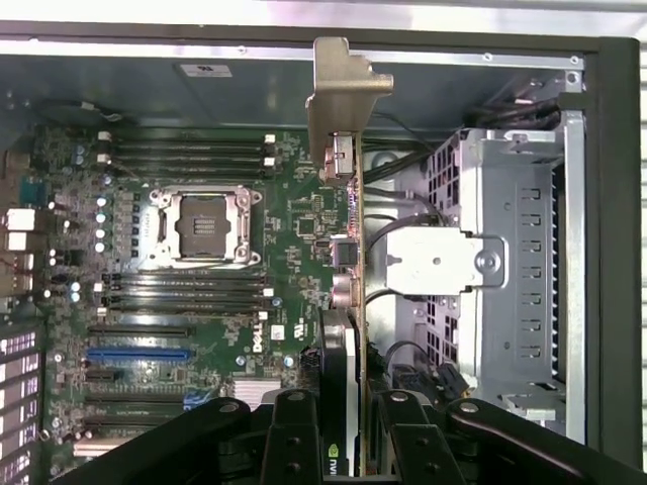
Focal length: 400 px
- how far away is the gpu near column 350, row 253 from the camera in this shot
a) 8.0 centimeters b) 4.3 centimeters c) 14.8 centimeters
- c
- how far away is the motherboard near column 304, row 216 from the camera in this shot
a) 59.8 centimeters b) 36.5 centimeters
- b
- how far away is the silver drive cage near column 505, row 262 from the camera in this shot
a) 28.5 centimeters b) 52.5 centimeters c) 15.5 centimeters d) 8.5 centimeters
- a
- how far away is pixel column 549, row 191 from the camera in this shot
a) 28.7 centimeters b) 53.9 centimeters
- a
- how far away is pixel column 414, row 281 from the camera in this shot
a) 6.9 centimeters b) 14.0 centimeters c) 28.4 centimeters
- c
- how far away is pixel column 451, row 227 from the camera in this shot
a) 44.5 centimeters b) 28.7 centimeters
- b
